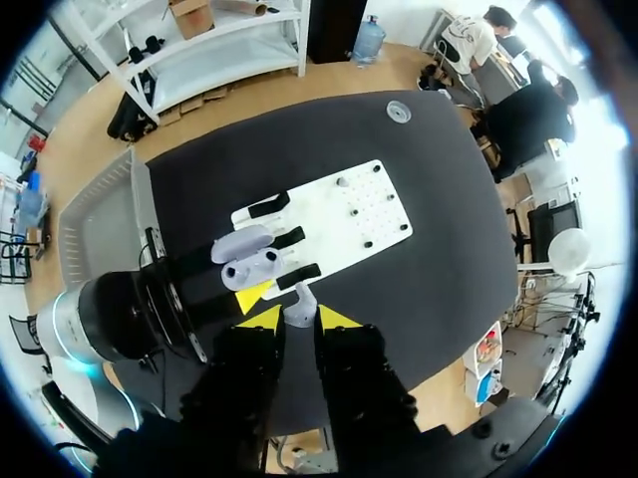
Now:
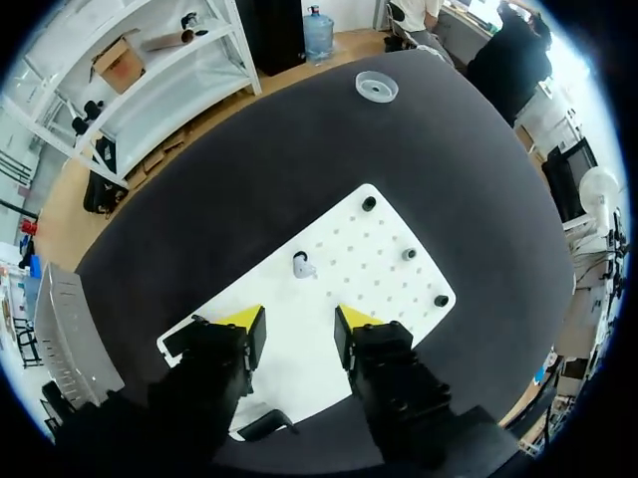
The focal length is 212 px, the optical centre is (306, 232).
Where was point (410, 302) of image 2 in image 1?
[386, 221]
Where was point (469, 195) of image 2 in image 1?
[432, 185]
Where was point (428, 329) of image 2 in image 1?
[394, 241]
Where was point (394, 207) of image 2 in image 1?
[388, 175]
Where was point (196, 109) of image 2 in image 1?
[245, 72]
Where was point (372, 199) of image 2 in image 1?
[379, 167]
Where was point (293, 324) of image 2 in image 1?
[327, 213]
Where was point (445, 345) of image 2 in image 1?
[403, 258]
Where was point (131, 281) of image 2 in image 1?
[217, 174]
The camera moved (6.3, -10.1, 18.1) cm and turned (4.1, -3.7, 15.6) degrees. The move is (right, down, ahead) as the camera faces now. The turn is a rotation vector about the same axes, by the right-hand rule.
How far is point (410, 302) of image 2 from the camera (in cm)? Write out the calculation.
Match in image 1: (386, 221)
Lens distortion: too large to triangulate
Depth by eye ≈ 17.4 cm
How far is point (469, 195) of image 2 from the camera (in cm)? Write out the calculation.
Match in image 1: (432, 185)
Lens distortion: too large to triangulate
Depth by eye ≈ 20.0 cm
